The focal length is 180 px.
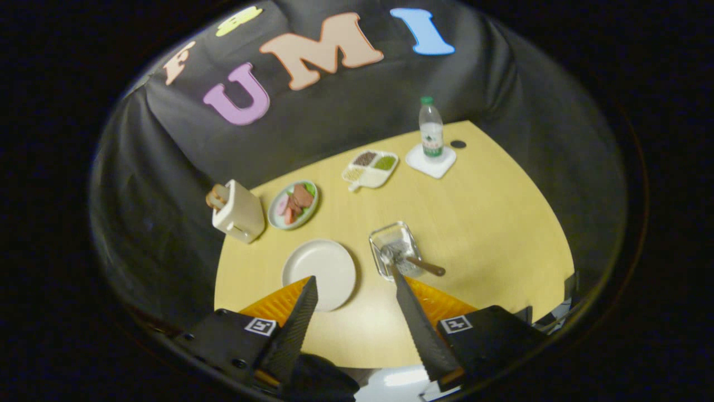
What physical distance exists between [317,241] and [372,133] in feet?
1.812

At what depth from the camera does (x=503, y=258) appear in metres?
0.295

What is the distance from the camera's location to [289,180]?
77.0cm

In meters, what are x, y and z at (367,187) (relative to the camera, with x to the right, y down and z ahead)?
(0.023, -0.076, 0.566)

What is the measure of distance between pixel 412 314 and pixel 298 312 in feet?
0.230

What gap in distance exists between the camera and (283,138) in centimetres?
68.5

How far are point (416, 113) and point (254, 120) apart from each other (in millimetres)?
678

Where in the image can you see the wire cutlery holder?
(395,250)

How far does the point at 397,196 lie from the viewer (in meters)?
0.505

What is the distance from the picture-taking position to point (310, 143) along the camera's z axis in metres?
0.727

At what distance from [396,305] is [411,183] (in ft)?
1.225

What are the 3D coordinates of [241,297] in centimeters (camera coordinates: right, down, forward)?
(-39.3, 33.7, 43.5)

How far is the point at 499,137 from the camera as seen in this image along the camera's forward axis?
2.224ft

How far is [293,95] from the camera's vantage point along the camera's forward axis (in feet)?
1.726

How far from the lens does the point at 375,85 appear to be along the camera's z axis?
20.80 inches

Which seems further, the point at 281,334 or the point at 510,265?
the point at 510,265

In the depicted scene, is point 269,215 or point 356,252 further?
point 269,215

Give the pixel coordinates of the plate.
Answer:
(319, 274)

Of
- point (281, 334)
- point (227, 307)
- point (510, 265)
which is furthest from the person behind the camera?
point (227, 307)
